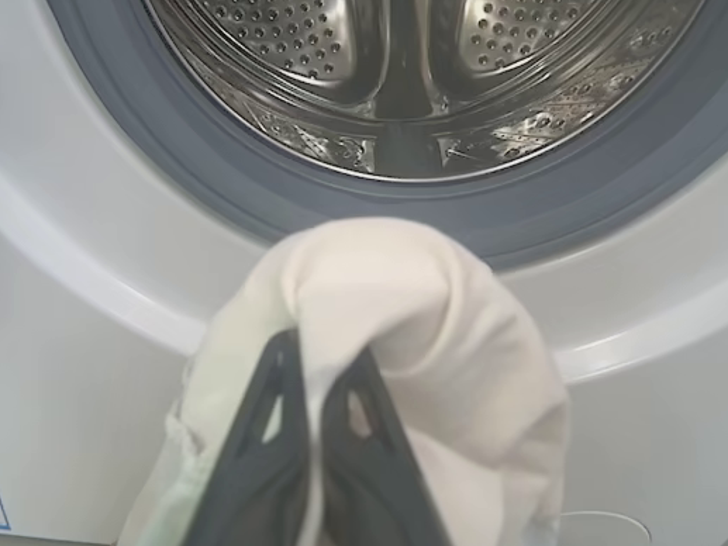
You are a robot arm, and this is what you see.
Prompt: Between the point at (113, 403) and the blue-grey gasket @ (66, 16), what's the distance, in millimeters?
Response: 220 mm.

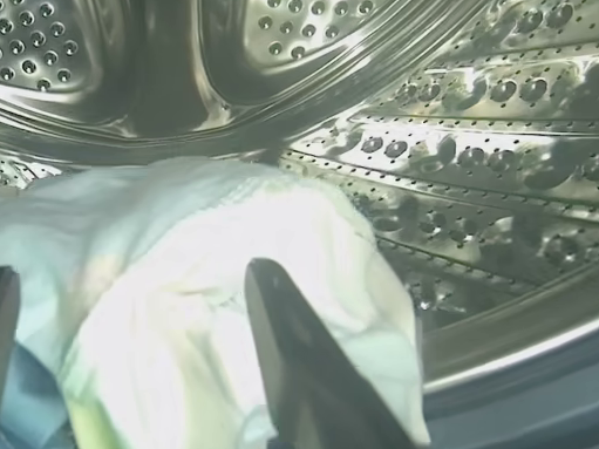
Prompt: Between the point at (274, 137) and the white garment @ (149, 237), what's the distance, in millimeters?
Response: 312 mm.

